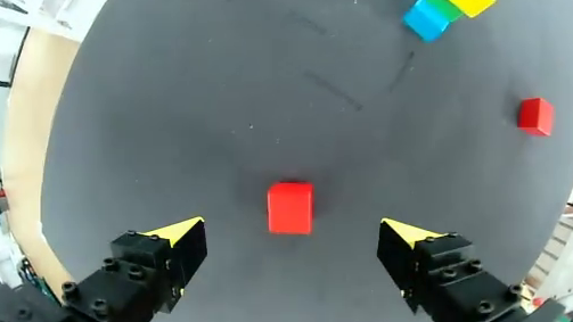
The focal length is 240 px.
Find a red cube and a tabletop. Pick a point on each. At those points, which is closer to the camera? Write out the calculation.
Red cube: at (289, 206), depth ~ 15.8 cm
Tabletop: at (258, 60), depth ~ 18.7 cm
Comparison: 15.8 < 18.7
Closer: red cube
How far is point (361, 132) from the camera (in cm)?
18.0
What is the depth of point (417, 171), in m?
0.18
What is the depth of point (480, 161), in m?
0.17
